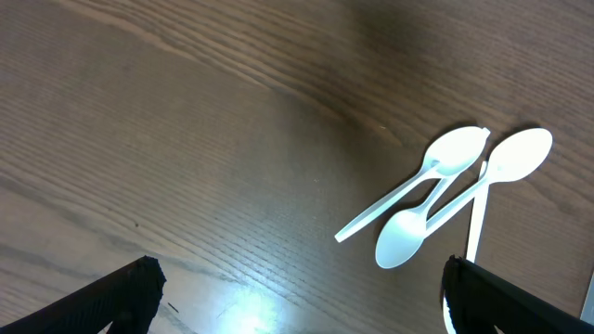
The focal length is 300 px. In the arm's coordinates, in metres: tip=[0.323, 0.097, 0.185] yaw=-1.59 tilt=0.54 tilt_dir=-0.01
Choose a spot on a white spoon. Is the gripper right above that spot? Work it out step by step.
White spoon: at (455, 151)
Where the gripper would land: (298, 219)
Offset right in the image ≈ 0.149 m
Offset up in the image ≈ 0.067 m
Image right, in the arm's axes = (cos(yaw), sin(yaw)) = (cos(-1.59), sin(-1.59)) = (-0.019, -1.000)
Image up, in the arm's axes = (-sin(yaw), cos(yaw)) = (1.000, -0.019)
Move = offset right × image right + offset up × image up = 0.149 × (-0.019, -1.000) + 0.067 × (1.000, -0.019) = (0.064, -0.150) m
Target = tip + move = (0.323, 0.097) + (0.064, -0.150) = (0.387, -0.053) m
Length of the move = √(0.064² + (-0.150)²) = 0.163 m
Lined up (within 0.02 m)? 0.163 ≥ 0.02, so no
